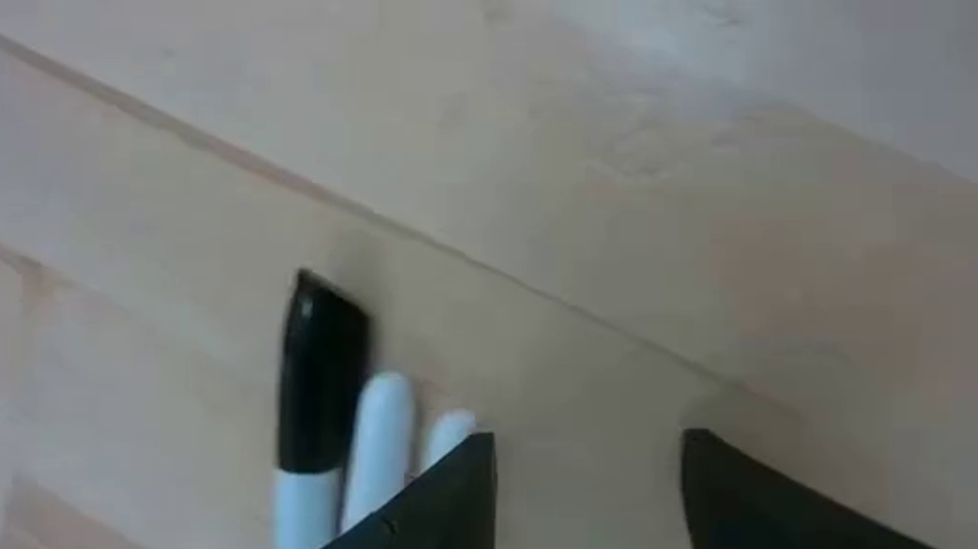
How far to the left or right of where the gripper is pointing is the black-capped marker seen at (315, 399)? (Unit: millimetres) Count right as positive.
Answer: -51
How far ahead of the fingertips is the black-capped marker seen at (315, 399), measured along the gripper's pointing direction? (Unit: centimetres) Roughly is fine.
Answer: 1
